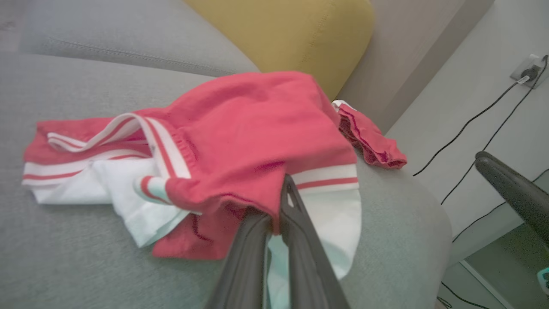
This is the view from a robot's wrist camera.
In this image, is pixel (x=303, y=170) over 0.057 meters away from the camera?
Answer: Yes.
Is pixel (x=469, y=209) or pixel (x=86, y=24) the nearer one?
Answer: Pixel (x=86, y=24), I think.
Is pixel (x=158, y=292) out past 0.2 meters from the camera?
Answer: No.
Give the depth of pixel (x=76, y=230) relative to the camera.
Answer: About 0.109 meters.
Estimate the distance from the camera to pixel (x=137, y=247).
Answer: 0.118 meters from the camera.
Is pixel (x=269, y=210) less than 0.12 meters away from where the picture was taken?
Answer: Yes.
How much is the distance from pixel (x=269, y=210) to pixel (x=303, y=170)?
Answer: Around 0.043 meters.
What is the true 3D distance from pixel (x=86, y=24) to pixel (x=469, y=209)?
Answer: I get 1.287 meters.
